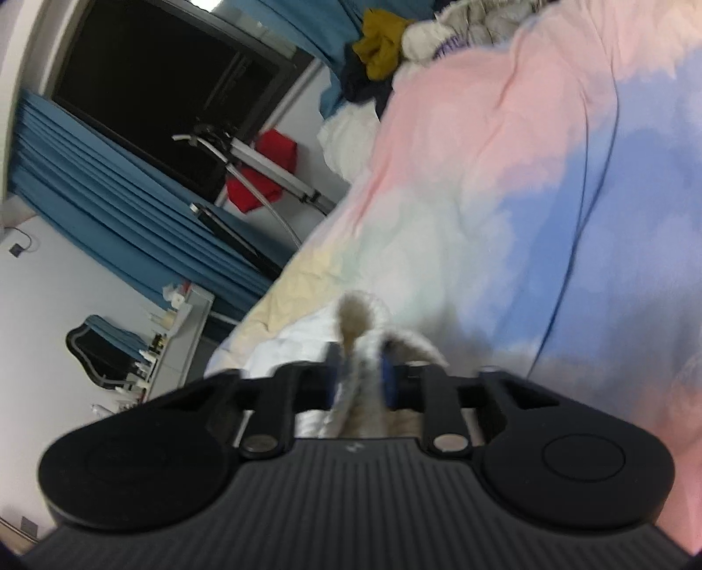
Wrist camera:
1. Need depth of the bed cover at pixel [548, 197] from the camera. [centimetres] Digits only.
20.4
